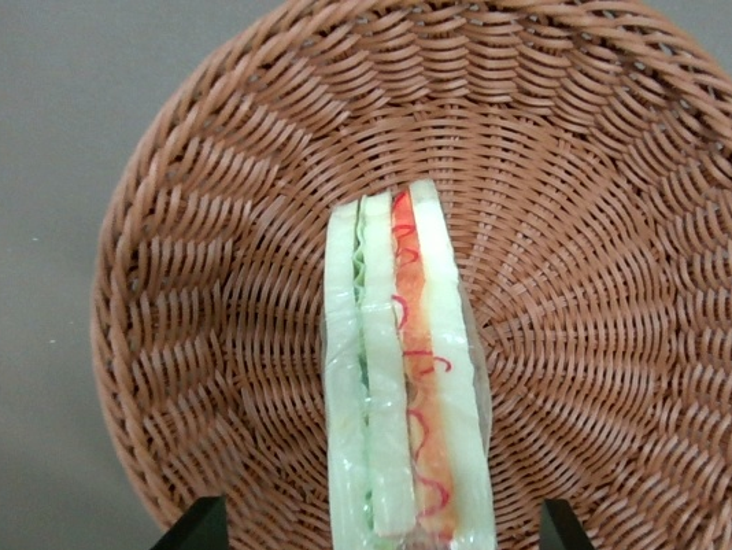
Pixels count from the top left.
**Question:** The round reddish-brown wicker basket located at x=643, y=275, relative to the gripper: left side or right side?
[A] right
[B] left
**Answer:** A

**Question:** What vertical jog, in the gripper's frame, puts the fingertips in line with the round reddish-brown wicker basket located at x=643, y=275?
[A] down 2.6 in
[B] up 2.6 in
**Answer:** B

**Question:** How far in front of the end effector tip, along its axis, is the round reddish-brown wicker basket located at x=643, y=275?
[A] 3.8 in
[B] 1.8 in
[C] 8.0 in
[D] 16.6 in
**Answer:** A

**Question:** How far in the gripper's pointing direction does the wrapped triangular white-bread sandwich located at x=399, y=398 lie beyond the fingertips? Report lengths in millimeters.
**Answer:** 7 mm

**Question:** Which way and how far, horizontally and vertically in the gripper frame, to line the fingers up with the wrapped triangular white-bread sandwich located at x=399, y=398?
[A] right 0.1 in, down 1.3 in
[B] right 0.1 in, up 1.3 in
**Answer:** B

